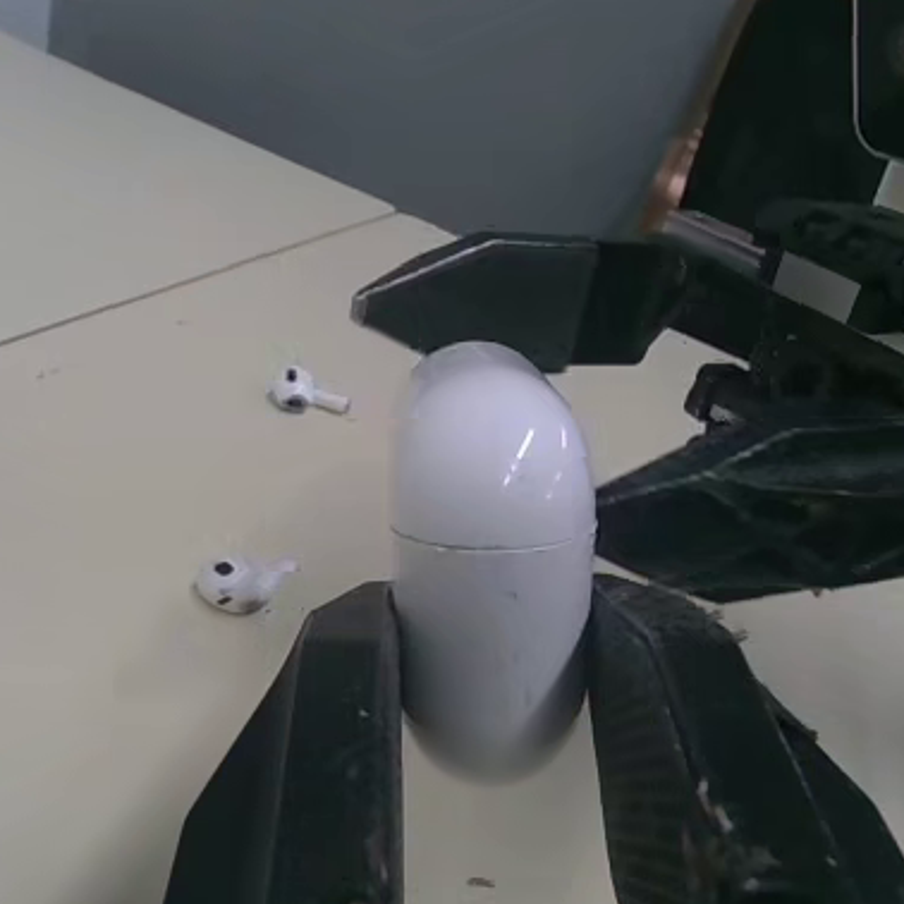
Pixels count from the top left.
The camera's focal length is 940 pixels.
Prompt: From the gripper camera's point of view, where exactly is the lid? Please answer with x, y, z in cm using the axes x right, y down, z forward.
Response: 0.6, -0.9, 8.5

